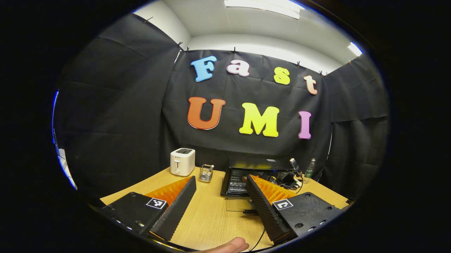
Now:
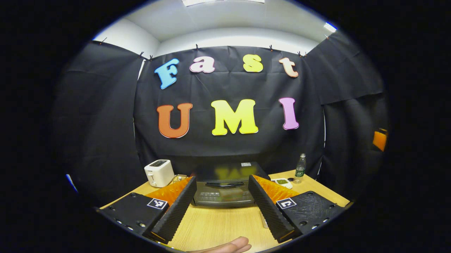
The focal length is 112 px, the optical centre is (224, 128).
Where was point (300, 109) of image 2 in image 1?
[314, 123]
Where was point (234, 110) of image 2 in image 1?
[261, 114]
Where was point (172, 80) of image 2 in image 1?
[208, 75]
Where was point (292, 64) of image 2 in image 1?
[314, 82]
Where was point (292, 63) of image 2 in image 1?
[314, 81]
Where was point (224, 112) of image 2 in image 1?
[253, 114]
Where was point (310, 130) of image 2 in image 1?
[318, 142]
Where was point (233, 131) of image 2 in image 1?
[257, 132]
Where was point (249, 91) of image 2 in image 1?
[275, 100]
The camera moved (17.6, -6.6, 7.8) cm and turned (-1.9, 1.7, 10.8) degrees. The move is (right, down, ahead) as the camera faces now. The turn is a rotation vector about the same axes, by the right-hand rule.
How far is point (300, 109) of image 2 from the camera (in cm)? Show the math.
Match in image 1: (314, 123)
Lens distortion: too large to triangulate
Depth by eye ≈ 79.8 cm
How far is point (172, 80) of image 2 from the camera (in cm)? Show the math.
Match in image 1: (208, 75)
Lens distortion: too large to triangulate
Depth by eye ≈ 83.4 cm
